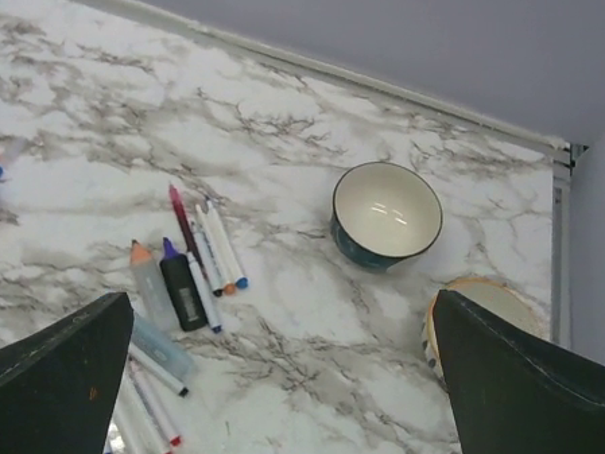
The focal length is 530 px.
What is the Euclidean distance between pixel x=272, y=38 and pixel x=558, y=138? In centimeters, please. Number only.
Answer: 41.5
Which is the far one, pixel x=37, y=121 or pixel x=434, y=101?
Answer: pixel x=434, y=101
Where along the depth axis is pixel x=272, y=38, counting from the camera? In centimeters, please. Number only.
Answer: 72.1
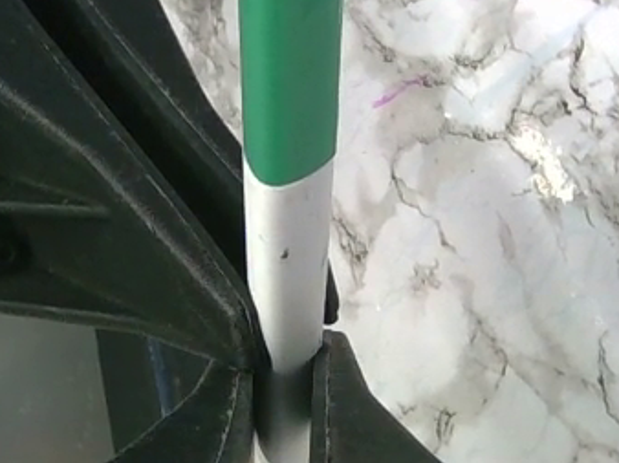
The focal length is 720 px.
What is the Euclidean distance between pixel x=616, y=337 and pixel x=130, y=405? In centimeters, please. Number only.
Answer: 31.8
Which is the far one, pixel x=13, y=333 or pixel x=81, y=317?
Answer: pixel x=13, y=333
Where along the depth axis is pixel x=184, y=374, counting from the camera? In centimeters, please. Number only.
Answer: 42.6
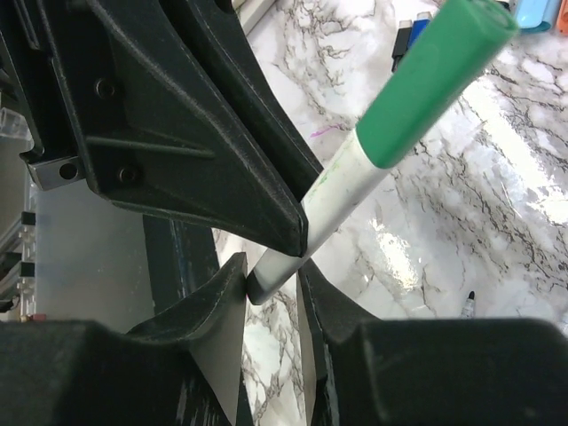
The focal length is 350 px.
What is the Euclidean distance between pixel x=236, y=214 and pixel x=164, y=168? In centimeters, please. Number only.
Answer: 3.4
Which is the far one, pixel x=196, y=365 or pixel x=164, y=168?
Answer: pixel x=164, y=168
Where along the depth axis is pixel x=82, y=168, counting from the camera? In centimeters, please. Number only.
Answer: 12.6
